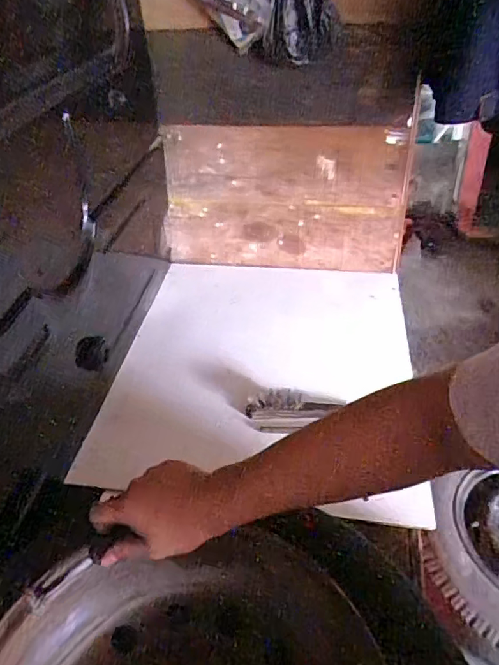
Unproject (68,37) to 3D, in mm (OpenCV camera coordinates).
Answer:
(-350, -569, 914)

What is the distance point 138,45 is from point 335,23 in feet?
1.296

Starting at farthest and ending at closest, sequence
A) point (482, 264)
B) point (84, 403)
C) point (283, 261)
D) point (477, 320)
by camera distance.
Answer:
point (482, 264), point (477, 320), point (283, 261), point (84, 403)

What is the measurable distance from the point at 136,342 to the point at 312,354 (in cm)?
40.7

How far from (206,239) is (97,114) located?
36.8cm

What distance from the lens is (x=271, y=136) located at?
1005 millimetres

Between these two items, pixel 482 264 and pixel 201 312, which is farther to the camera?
pixel 482 264

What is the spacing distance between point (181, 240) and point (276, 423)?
54.4 centimetres

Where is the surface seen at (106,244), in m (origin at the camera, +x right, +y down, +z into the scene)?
(-0.344, -0.212, 1.181)

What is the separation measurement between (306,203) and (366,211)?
131mm

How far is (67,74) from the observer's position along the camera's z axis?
0.980 meters

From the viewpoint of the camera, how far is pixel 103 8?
0.861m

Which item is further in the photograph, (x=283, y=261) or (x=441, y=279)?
(x=441, y=279)

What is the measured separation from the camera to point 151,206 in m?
1.156

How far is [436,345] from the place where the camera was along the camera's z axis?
1.796 m

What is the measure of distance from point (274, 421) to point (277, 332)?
334mm

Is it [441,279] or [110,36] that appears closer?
[110,36]

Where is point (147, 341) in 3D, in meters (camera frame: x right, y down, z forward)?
(-0.223, 0.018, 1.089)

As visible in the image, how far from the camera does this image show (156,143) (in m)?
1.055

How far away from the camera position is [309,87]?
1.014 m

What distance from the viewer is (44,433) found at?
32.66 inches

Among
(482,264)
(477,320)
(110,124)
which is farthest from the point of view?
(482,264)

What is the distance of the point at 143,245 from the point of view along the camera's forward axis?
120.1 cm
